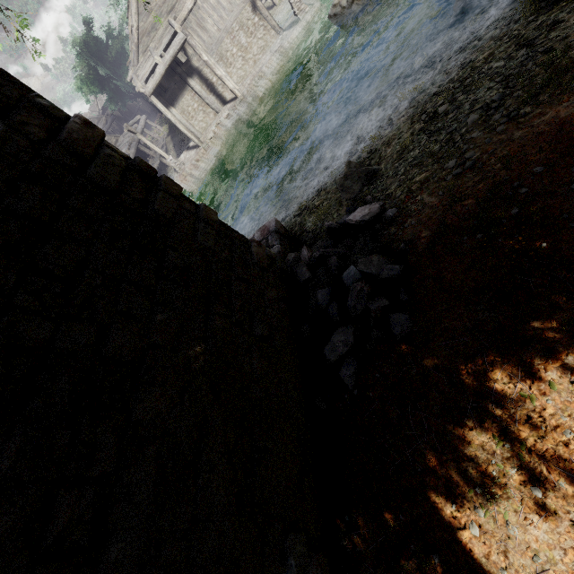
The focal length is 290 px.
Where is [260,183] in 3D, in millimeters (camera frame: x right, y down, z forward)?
(-1455, -5696, 15781)

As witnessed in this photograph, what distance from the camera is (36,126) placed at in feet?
11.4

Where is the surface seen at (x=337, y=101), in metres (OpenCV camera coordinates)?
(2.36, -8.63, 13.38)

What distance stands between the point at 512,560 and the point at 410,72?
12.4 metres

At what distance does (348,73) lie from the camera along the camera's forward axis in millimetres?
13953

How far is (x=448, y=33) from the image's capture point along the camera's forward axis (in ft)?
30.3

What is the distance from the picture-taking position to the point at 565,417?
2998 millimetres

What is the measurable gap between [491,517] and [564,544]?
569 mm

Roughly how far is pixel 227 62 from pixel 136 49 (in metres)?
6.23

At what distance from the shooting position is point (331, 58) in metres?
16.1

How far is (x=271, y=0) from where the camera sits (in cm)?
2416

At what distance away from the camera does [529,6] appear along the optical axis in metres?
6.68

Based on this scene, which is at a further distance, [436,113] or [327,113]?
[327,113]

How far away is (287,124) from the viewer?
54.7ft

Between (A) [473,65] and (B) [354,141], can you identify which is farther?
(B) [354,141]

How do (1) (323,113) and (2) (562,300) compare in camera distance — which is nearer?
(2) (562,300)

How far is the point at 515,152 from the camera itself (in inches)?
186

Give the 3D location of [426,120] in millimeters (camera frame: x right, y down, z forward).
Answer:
(3574, -4264, 7355)

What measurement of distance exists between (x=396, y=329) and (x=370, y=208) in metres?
3.27

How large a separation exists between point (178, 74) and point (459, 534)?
91.6 ft

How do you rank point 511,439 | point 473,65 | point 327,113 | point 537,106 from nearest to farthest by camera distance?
point 511,439
point 537,106
point 473,65
point 327,113

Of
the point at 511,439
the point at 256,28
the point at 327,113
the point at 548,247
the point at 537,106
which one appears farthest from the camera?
the point at 256,28

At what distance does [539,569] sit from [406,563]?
1350 mm
